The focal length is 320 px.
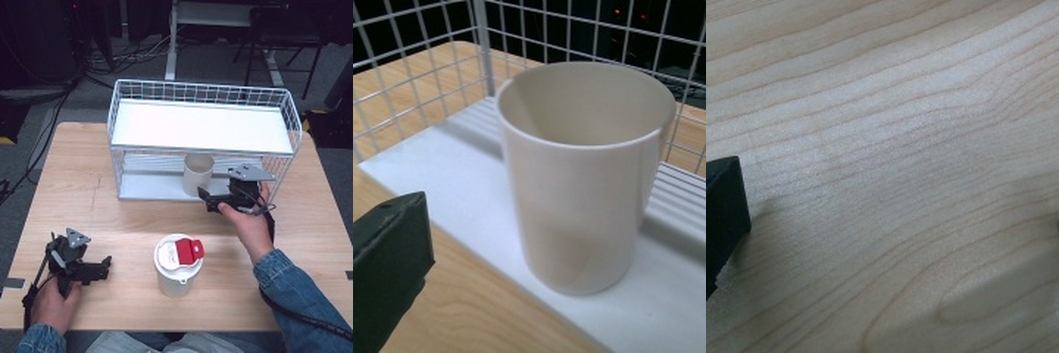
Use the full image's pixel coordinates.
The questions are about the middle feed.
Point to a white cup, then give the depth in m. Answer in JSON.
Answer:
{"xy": [581, 172], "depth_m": 0.109}

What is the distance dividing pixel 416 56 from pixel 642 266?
466mm

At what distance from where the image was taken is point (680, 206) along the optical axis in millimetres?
215

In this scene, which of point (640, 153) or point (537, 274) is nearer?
point (640, 153)

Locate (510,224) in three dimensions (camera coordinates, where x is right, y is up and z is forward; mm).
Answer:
(-12, -32, 216)

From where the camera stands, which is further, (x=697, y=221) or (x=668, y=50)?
(x=668, y=50)

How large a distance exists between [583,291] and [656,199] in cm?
9.5

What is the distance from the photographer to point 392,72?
46.0 cm

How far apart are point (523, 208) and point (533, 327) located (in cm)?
7.9

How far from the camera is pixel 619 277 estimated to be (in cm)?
17.2

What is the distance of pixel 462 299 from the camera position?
19.5 cm

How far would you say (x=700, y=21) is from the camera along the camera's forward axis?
1673 millimetres

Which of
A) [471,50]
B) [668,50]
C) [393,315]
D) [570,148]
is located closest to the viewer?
[393,315]

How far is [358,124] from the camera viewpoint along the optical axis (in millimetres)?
360

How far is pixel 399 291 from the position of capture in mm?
73

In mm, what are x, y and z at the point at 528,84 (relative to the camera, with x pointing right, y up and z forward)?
(0, 43, 149)

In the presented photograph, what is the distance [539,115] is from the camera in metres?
0.161

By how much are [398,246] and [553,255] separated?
90 mm
